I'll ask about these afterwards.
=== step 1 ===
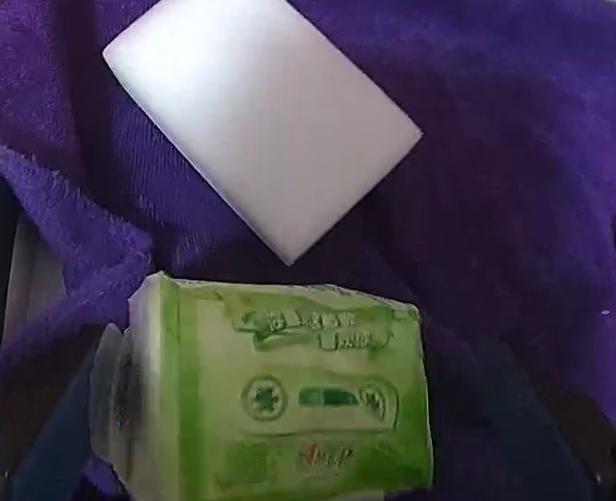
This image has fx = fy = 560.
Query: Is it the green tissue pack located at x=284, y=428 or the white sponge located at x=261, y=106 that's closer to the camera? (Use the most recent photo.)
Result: The green tissue pack
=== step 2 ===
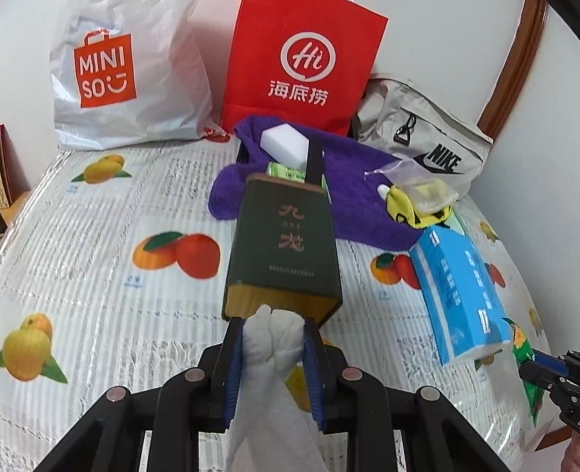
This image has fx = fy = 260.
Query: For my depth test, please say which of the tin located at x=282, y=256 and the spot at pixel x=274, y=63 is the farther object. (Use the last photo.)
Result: The spot at pixel x=274, y=63
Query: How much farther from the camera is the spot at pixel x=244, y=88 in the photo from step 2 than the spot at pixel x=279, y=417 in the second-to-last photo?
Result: 258 mm
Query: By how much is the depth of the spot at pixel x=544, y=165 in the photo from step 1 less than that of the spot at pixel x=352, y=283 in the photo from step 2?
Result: 58 mm
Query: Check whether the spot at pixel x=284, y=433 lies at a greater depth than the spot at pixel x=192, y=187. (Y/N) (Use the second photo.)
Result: N
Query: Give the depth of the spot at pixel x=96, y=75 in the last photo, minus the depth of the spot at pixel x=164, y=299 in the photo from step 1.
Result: 97 mm
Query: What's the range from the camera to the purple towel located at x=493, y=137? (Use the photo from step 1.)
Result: 204 mm
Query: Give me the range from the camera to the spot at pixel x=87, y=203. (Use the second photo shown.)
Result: 233 mm
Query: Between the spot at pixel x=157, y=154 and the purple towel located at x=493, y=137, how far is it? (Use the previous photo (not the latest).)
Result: 125 mm
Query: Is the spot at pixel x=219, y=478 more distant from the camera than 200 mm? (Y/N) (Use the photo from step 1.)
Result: N
